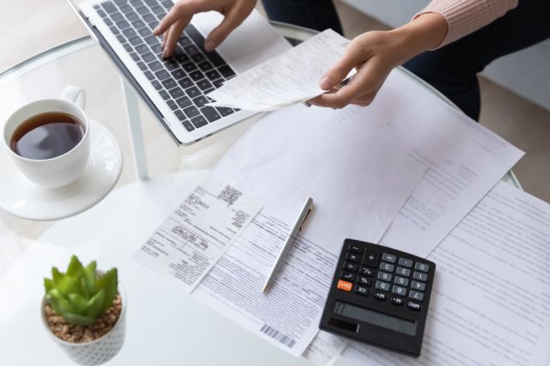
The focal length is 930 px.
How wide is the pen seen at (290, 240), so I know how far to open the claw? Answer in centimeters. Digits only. 1.0
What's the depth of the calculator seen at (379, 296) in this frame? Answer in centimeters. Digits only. 111.8
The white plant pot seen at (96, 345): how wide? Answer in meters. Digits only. 0.096
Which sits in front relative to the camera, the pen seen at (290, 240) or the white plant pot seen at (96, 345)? white plant pot
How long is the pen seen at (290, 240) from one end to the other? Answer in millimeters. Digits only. 134
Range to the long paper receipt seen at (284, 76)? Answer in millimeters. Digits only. 1220
